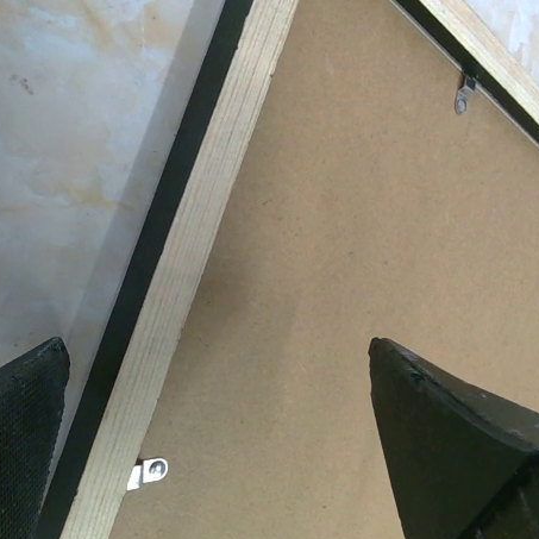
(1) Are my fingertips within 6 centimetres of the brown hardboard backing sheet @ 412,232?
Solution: no
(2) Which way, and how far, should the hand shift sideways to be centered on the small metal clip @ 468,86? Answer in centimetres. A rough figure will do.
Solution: 11 centimetres right
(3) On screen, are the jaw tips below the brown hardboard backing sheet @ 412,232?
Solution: yes
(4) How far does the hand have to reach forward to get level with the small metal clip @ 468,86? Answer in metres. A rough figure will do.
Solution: 0.13 metres
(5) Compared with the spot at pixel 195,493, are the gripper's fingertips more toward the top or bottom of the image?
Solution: top
